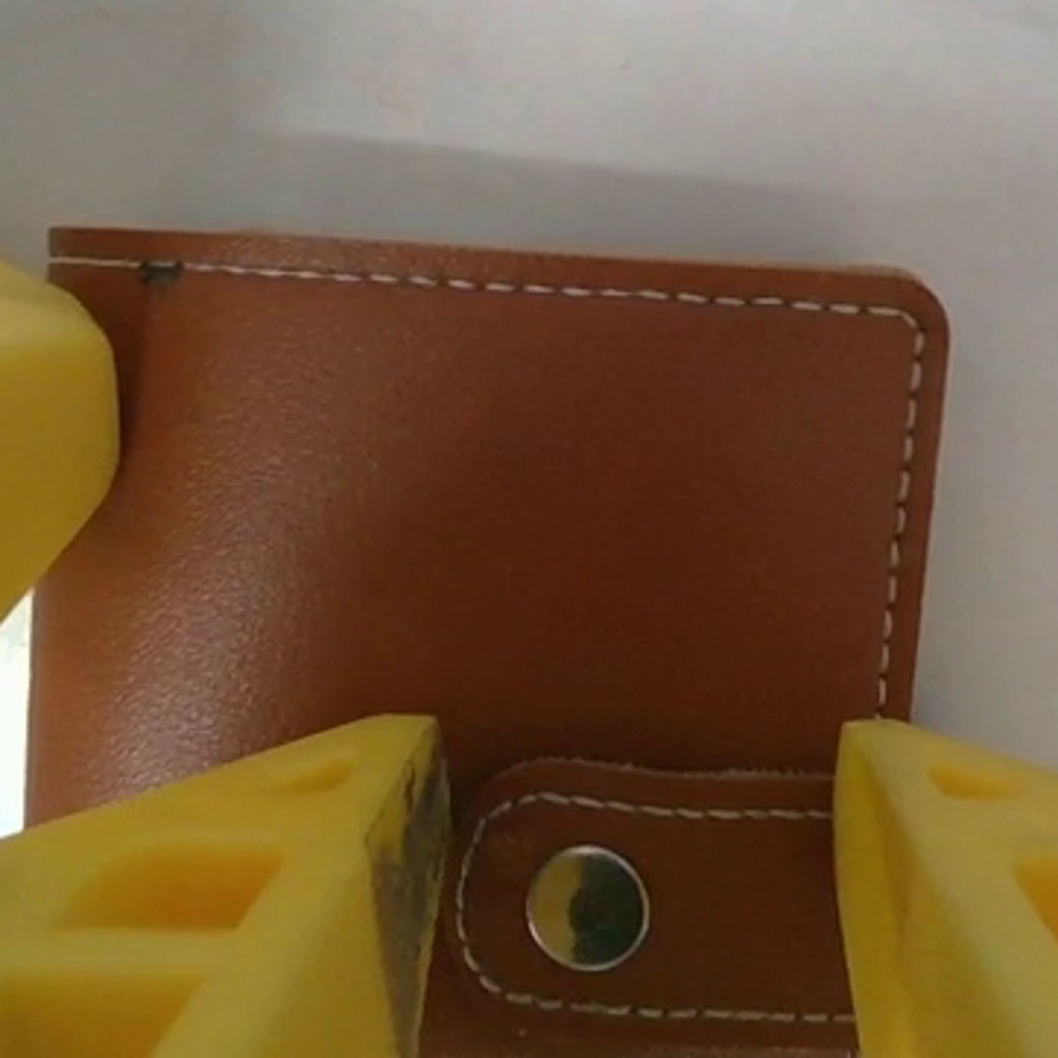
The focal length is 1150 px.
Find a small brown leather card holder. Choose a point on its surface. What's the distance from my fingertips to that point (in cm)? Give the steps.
Where the fingertips would meet: pixel (639, 773), depth ≈ 9.4 cm
Small brown leather card holder: pixel (565, 507), depth ≈ 9.1 cm
Ahead = object depth - fingertip depth = 9.1 - 9.4 = -0.3 cm
Right of the fingertips ≈ -0.6 cm
Down from the fingertips ≈ -2.2 cm
Distance = sqrt(ahead^2 + right^2 + down^2) = sqrt((-0.3)^2 + (-0.6)^2 + (-2.2)^2) = 2.3 cm
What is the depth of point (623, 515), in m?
0.091
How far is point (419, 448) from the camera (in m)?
0.090
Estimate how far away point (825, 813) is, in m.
0.091
